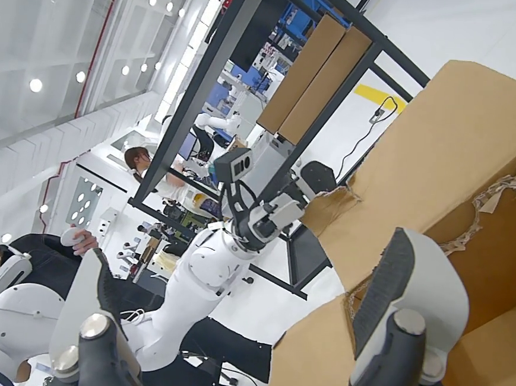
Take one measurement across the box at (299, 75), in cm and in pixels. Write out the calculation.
Physical span: about 30.1 cm
Edge pixels: (264, 129), (336, 21)
Span in the image = sqrt((336 - 264)^2 + (129 - 21)^2) = 130 px
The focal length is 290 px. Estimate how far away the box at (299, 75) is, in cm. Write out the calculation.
Depth = focal length * physical span / span in the image = 290 * 30.1 / 130 = 67.1 cm
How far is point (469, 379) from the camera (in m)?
0.301
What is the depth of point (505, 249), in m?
0.259
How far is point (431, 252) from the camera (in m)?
0.082
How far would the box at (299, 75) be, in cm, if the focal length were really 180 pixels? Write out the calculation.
Depth = focal length * physical span / span in the image = 180 * 30.1 / 130 = 41.7 cm
